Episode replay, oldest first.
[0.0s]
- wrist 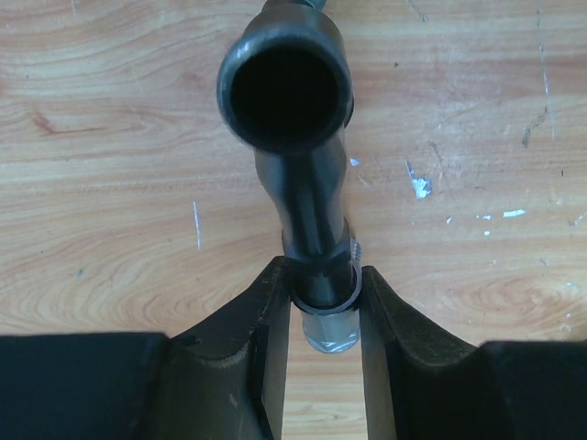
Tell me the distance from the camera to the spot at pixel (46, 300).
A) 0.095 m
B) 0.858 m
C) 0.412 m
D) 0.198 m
D) 0.198 m
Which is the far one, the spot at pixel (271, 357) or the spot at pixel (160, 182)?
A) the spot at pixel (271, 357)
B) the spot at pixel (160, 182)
B) the spot at pixel (160, 182)
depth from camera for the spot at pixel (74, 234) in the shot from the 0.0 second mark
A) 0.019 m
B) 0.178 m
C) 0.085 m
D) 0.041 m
B) 0.178 m
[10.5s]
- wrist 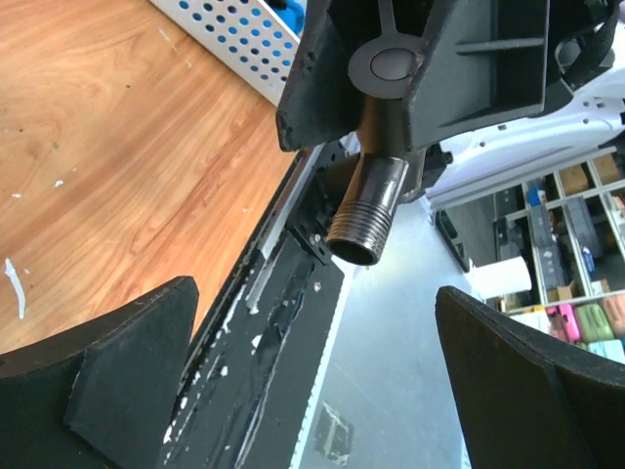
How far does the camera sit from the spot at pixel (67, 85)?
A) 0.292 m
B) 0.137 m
A) 0.292 m
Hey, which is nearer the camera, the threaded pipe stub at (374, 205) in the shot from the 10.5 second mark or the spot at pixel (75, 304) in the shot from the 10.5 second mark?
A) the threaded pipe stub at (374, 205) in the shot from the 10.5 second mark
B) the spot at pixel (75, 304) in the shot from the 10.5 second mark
A) the threaded pipe stub at (374, 205) in the shot from the 10.5 second mark
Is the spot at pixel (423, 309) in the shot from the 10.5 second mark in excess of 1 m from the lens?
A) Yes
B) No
B) No
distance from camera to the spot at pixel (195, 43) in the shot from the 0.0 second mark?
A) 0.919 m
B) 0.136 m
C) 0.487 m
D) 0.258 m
B) 0.136 m
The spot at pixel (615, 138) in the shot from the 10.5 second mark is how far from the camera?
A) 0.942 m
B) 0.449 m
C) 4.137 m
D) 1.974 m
B) 0.449 m
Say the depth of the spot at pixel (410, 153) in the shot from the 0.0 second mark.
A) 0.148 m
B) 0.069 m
A) 0.148 m
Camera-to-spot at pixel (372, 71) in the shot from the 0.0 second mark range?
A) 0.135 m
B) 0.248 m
A) 0.135 m
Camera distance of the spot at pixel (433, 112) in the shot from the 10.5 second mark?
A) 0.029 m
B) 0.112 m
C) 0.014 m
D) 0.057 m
B) 0.112 m
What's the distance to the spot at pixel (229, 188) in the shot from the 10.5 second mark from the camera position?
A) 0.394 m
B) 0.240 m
A) 0.394 m
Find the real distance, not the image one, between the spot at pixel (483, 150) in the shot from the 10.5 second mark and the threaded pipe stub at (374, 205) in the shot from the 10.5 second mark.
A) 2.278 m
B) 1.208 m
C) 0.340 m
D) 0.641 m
C) 0.340 m
